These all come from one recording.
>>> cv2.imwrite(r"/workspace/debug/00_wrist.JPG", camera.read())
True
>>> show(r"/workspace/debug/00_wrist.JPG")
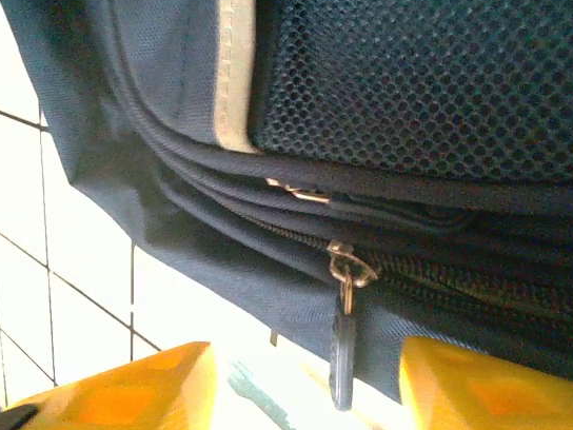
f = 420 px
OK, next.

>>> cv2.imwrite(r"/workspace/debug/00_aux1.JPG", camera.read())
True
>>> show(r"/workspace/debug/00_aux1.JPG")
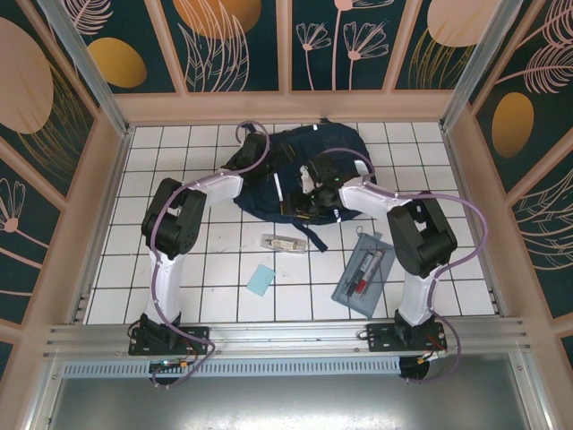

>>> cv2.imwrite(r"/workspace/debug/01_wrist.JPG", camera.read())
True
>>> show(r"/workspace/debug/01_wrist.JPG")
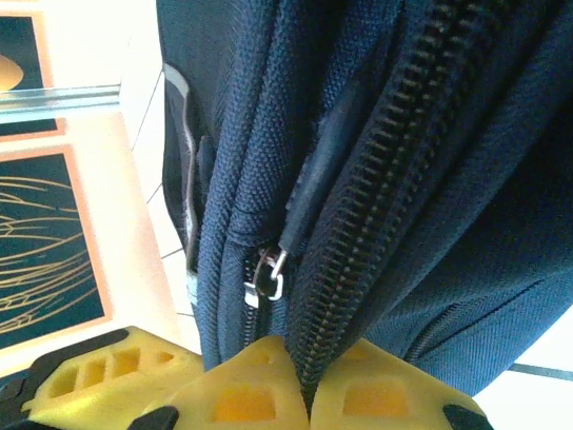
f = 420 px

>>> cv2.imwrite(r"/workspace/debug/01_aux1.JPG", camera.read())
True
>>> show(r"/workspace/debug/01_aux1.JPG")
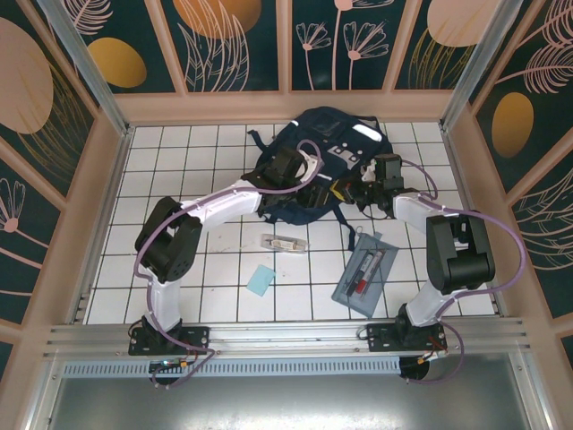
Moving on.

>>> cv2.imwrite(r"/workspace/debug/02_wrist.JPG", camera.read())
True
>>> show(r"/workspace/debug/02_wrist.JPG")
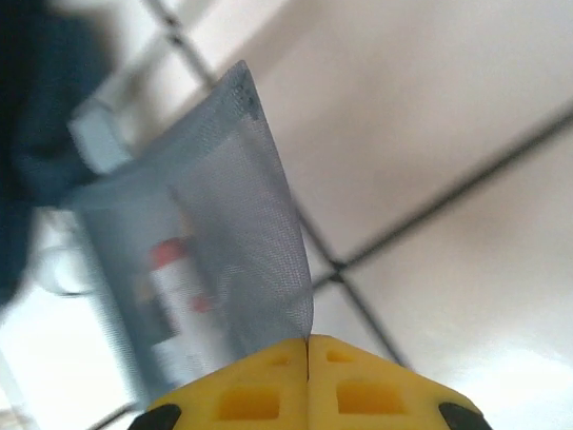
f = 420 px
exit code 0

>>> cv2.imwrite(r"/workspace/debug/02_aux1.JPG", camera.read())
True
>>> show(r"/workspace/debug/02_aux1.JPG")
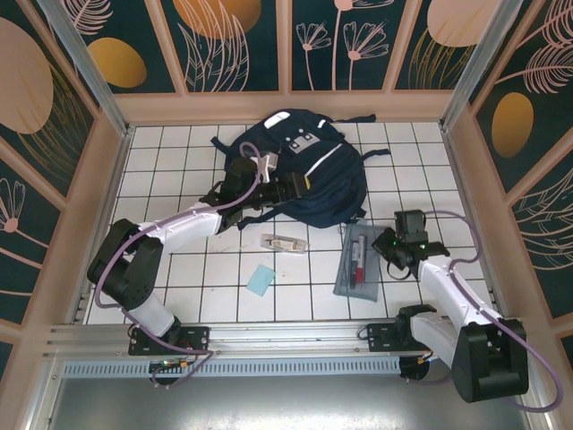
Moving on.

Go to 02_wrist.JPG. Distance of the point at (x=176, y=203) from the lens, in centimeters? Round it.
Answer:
15 centimetres.
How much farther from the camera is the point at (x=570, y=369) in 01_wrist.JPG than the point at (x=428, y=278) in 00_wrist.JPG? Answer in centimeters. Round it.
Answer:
5 centimetres.
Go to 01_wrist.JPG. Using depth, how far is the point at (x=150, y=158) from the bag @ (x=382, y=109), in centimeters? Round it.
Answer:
63 centimetres.
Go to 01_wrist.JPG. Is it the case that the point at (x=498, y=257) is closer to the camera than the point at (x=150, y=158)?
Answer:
Yes.
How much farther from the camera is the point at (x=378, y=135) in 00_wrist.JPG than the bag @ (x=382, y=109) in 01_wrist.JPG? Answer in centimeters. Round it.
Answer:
3 centimetres.
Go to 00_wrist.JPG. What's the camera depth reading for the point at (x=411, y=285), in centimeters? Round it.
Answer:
10 centimetres.
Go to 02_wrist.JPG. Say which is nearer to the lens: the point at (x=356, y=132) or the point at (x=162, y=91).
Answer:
The point at (x=356, y=132).
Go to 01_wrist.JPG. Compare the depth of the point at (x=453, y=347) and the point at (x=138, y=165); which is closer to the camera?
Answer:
The point at (x=453, y=347).
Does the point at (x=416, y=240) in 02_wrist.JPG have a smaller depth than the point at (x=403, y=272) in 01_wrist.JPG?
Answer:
No.
